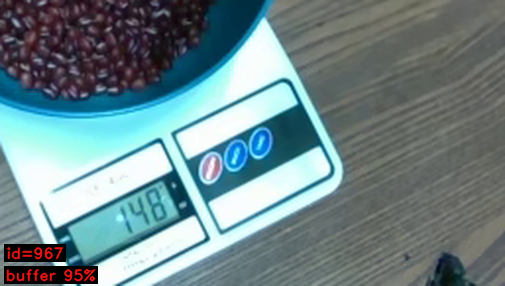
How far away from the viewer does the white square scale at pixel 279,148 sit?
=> About 13.3 inches
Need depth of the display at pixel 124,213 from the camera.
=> About 12.5 inches
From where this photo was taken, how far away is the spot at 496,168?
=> About 15.0 inches
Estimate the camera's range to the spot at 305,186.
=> About 13.4 inches
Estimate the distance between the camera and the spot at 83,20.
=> About 11.4 inches
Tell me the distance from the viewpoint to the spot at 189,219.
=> About 12.8 inches
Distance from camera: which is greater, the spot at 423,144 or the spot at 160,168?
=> The spot at 423,144
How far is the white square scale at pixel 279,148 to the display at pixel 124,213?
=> About 3.4 inches
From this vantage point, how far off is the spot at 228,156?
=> About 13.0 inches
